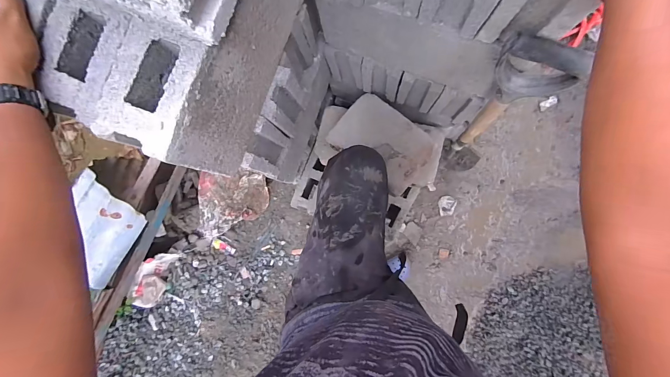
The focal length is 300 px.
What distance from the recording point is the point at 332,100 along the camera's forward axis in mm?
1109

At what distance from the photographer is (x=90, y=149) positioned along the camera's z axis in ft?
4.261

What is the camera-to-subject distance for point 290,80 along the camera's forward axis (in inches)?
21.98

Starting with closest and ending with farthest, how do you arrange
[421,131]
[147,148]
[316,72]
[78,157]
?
[147,148]
[316,72]
[421,131]
[78,157]

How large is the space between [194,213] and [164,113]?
116.9 cm

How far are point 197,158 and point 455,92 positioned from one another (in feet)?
1.898

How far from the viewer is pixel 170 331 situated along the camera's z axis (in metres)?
1.353

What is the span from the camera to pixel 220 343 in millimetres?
1387

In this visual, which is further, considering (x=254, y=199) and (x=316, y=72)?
(x=254, y=199)

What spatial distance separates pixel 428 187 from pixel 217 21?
4.158 feet

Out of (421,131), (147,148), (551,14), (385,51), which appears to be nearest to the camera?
(147,148)

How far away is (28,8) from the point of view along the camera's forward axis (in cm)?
34.7

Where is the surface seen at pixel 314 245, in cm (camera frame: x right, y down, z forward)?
(-4.0, 11.2, 58.9)

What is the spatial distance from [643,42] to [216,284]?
1.477 m

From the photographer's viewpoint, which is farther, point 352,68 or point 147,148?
point 352,68

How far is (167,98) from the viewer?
0.337m

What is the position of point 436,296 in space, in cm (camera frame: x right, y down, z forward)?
(47.0, 49.6, 139.0)

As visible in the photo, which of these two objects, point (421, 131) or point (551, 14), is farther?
point (421, 131)

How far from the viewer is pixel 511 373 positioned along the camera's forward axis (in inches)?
48.49

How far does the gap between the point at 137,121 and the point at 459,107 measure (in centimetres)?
71.1

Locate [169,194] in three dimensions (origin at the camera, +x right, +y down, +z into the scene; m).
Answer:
(-0.708, 0.025, 1.288)

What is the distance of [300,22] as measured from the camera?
21.77 inches

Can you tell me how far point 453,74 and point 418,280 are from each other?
1.033 m
